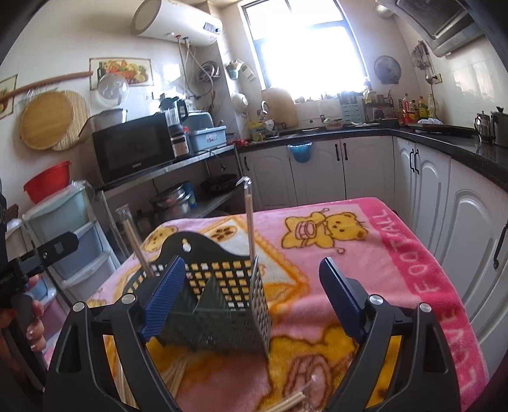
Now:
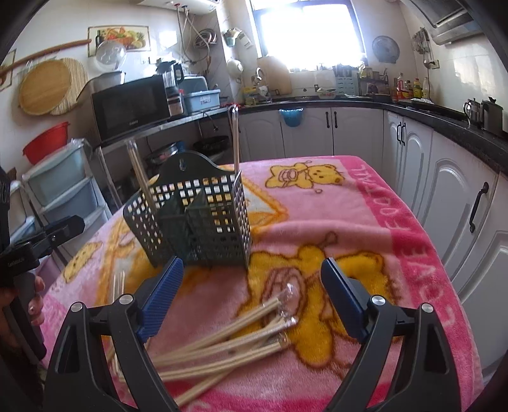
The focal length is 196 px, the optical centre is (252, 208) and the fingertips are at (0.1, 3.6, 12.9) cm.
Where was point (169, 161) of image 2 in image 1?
[170, 240]
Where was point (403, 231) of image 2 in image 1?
[433, 294]
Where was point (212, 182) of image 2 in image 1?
[224, 267]
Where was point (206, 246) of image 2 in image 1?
[220, 335]
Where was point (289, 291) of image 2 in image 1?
[314, 383]
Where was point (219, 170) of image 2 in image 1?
[230, 255]
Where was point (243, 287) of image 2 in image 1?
[263, 378]
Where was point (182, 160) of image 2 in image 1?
[185, 241]
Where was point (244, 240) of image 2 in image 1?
[262, 326]
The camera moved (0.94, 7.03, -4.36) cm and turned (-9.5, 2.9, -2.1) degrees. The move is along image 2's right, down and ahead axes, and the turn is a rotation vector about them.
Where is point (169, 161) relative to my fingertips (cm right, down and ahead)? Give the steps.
In image 1: (170, 240)
Lens distortion: too large to triangulate
Depth: about 27.5 cm
Right of the camera: about -12.7 cm
Down from the camera: about -7.2 cm
From the fingertips = (right, down, depth) - fingertips = (-12.7, -7.2, 27.5) - (0.1, 3.6, 12.9) = (-12.8, -10.8, 14.6) cm
Is that point where the fingertips would close? no
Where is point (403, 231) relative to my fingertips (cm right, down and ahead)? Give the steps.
In image 1: (433, 294)
Lens distortion: too large to triangulate
Depth: about 24.1 cm
Right of the camera: about 24.1 cm
Down from the camera: about 3.7 cm
From the fingertips = (right, down, depth) - fingertips = (24.1, 3.7, 24.1) - (0.1, 3.6, 12.9) = (24.0, 0.1, 11.2) cm
Is that point where the fingertips would close? no
